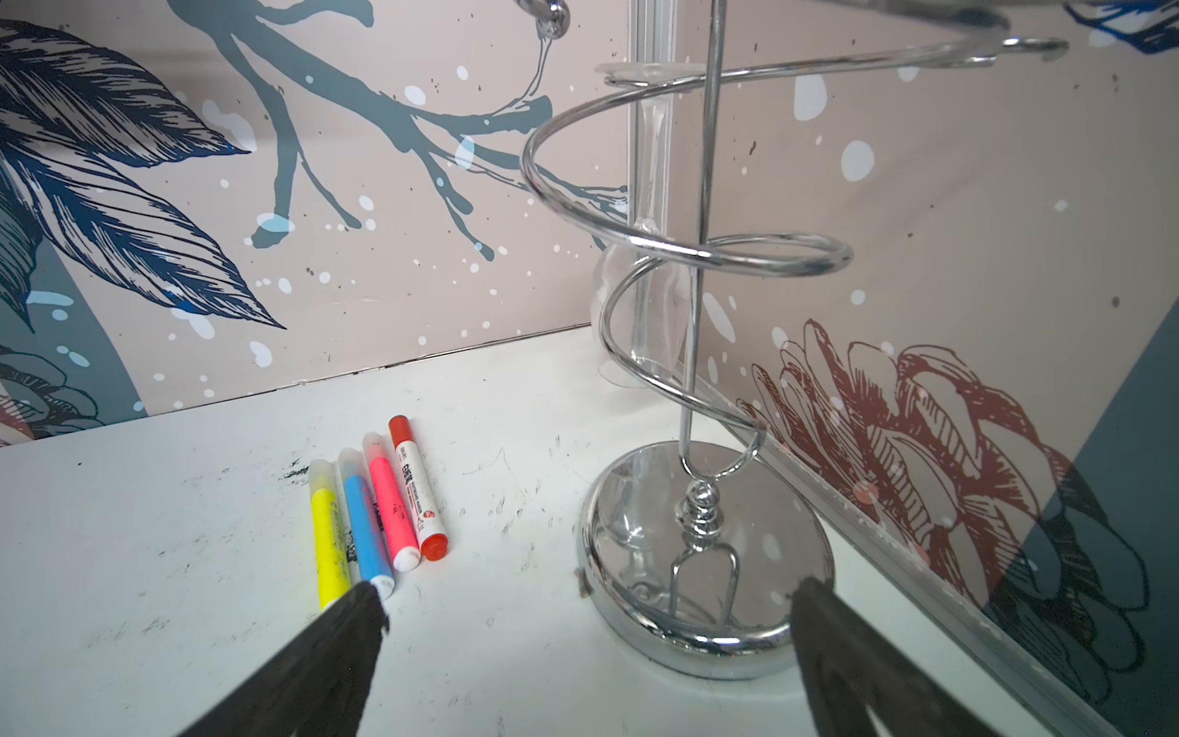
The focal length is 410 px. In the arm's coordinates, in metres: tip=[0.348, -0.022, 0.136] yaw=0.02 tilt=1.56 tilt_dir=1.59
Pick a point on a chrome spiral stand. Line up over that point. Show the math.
Chrome spiral stand: at (702, 541)
Going straight down, the gripper lands: below the image
Offset right in the image ≈ 0.068 m
Offset up in the image ≈ 0.108 m
Image right, in the arm's axes = (cos(yaw), sin(yaw)) = (cos(0.02), sin(0.02)) = (1.000, 0.020)
Image up, in the arm's axes = (-sin(yaw), cos(yaw)) = (-0.020, 1.000)
Move = offset right × image right + offset up × image up = 0.068 × (1.000, 0.020) + 0.108 × (-0.020, 1.000) = (0.066, 0.109) m
Target = tip + move = (0.348, -0.022) + (0.066, 0.109) = (0.414, 0.087) m
Distance to move = √(0.066² + 0.109²) = 0.127 m
Lined up before moving (within 0.02 m)? 0.127 ≥ 0.02, so no
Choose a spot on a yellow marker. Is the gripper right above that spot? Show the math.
Yellow marker: at (321, 479)
Going straight down, the gripper lands: below the image
Offset right in the image ≈ -0.192 m
Offset up in the image ≈ 0.173 m
Image right, in the arm's axes = (cos(yaw), sin(yaw)) = (cos(0.02), sin(0.02)) = (1.000, 0.020)
Image up, in the arm's axes = (-sin(yaw), cos(yaw)) = (-0.020, 1.000)
Move = offset right × image right + offset up × image up = -0.192 × (1.000, 0.020) + 0.173 × (-0.020, 1.000) = (-0.195, 0.169) m
Target = tip + move = (0.348, -0.022) + (-0.195, 0.169) = (0.153, 0.147) m
Distance to move = √((-0.195)² + 0.169²) = 0.258 m
Lined up (within 0.02 m)? 0.258 ≥ 0.02, so no
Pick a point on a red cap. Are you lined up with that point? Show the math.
Red cap: at (399, 425)
Going straight down, the gripper lands: below the image
Offset right in the image ≈ -0.154 m
Offset up in the image ≈ 0.225 m
Image right, in the arm's axes = (cos(yaw), sin(yaw)) = (cos(0.02), sin(0.02)) = (1.000, 0.020)
Image up, in the arm's axes = (-sin(yaw), cos(yaw)) = (-0.020, 1.000)
Move = offset right × image right + offset up × image up = -0.154 × (1.000, 0.020) + 0.225 × (-0.020, 1.000) = (-0.159, 0.222) m
Target = tip + move = (0.348, -0.022) + (-0.159, 0.222) = (0.189, 0.200) m
Distance to move = √((-0.159)² + 0.222²) = 0.273 m
Lined up (within 0.02 m)? 0.273 ≥ 0.02, so no
